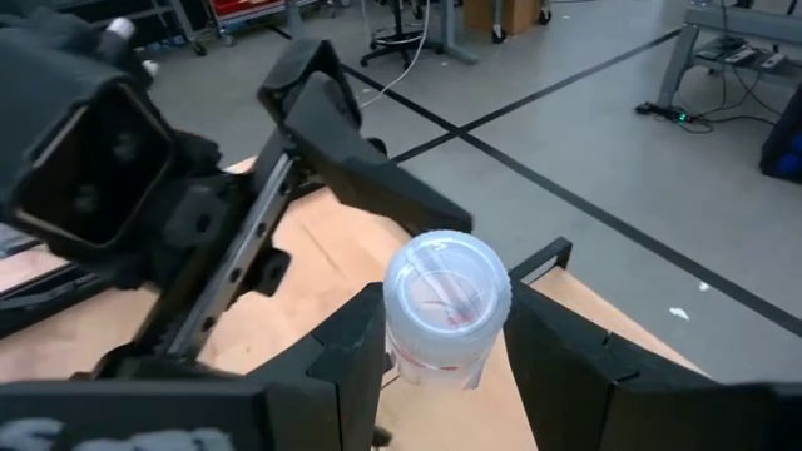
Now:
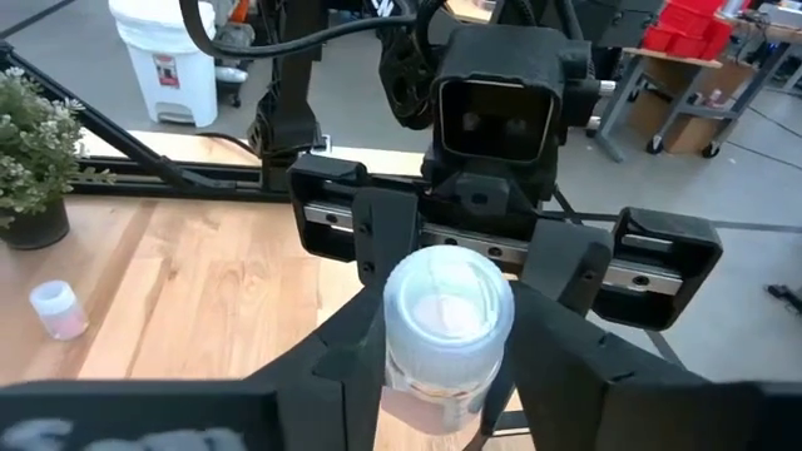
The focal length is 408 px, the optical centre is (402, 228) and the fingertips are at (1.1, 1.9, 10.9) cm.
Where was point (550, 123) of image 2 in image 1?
[147, 107]
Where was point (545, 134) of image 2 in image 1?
[155, 121]
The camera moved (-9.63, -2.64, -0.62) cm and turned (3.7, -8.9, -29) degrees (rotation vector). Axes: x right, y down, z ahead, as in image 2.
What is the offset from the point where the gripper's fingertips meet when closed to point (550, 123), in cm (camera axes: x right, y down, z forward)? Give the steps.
Same point in image 1: (147, 107)
Lens distortion: small
With the camera's turn undone = (147, 107) rotated by (-3.7, 8.9, 29) degrees = (304, 58)
Parallax in x = 304 - 550 = -246 px
Pixels from centre = 304 - 402 = -98 px
Depth = (focal length * move right - pixels from centre * move ahead) / parallax = (408 * (-9.63) - (-98) * (-0.62)) / (-246) = (-3929.04 - 60.76) / (-246) = -3989.8 / (-246) = 16.2 cm
Right of the camera = (x - centre x) * depth / focal length = (550 - 402) * 16.2 / 408 = 5.9 cm
Down from the camera = (y - centre y) * depth / focal length = (123 - 228) * 16.2 / 408 = -4.2 cm
Offset = (right, down, depth) - fingertips = (5.9, -4.2, 16.2) - (1.1, 1.9, 10.9) = (4.8, -6.1, 5.3) cm
Would closing now pinch that exact spot? no
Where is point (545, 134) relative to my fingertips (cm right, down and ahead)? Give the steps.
Same point in image 1: (155, 121)
Lens distortion: small
With the camera's turn undone = (155, 121) rotated by (-3.7, 8.9, 29) degrees = (304, 72)
Parallax in x = 304 - 545 = -241 px
Pixels from centre = 304 - 402 = -98 px
Depth = (focal length * move right - pixels from centre * move ahead) / parallax = (408 * (-9.63) - (-98) * (-0.62)) / (-241) = (-3929.04 - 60.76) / (-241) = -3989.8 / (-241) = 16.6 cm
Right of the camera = (x - centre x) * depth / focal length = (545 - 402) * 16.6 / 408 = 5.8 cm
Down from the camera = (y - centre y) * depth / focal length = (134 - 228) * 16.6 / 408 = -3.8 cm
Offset = (right, down, depth) - fingertips = (5.8, -3.8, 16.6) - (1.1, 1.9, 10.9) = (4.7, -5.7, 5.7) cm
Would closing now pinch that exact spot? no
